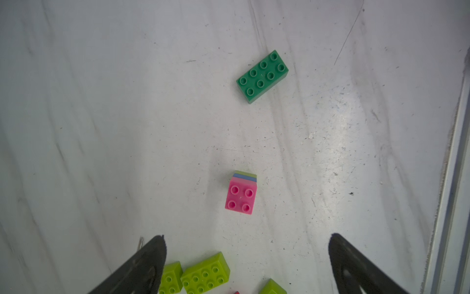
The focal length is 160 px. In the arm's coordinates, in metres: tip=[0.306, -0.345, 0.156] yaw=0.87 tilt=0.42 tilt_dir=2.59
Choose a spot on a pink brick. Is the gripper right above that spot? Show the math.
Pink brick: pixel (242, 188)
Going straight down, the gripper lands at: (248, 193)
Gap right in the image ≈ -0.006 m
Gap up in the image ≈ 0.005 m
Image right, in the arm's axes = (cos(yaw), sin(yaw)) = (cos(0.87), sin(0.87)) = (0.645, 0.764)
Image up, in the arm's axes = (-sin(yaw), cos(yaw)) = (-0.764, 0.645)
Move = gap right * image right + gap up * image up = -0.006 * (0.645, 0.764) + 0.005 * (-0.764, 0.645) = (-0.008, -0.001) m
New position = tip + move = (0.306, -0.345) + (-0.008, -0.001) = (0.298, -0.346) m
Length of the move = sqrt((-0.008)^2 + (-0.001)^2) = 0.008 m
Lined up (within 0.02 m)? 0.008 < 0.02, so yes
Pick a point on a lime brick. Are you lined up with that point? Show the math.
Lime brick: pixel (209, 274)
Going straight down, the gripper lands at: (248, 193)
Gap right in the image ≈ -0.055 m
Gap up in the image ≈ -0.120 m
Image right, in the arm's axes = (cos(yaw), sin(yaw)) = (cos(0.87), sin(0.87)) = (0.645, 0.764)
Image up, in the arm's axes = (-sin(yaw), cos(yaw)) = (-0.764, 0.645)
Move = gap right * image right + gap up * image up = -0.055 * (0.645, 0.764) + (-0.120) * (-0.764, 0.645) = (0.056, -0.119) m
New position = tip + move = (0.306, -0.345) + (0.056, -0.119) = (0.362, -0.464) m
Length of the move = sqrt(0.056^2 + (-0.119)^2) = 0.132 m
Lined up (within 0.02 m)? 0.132 >= 0.02, so no
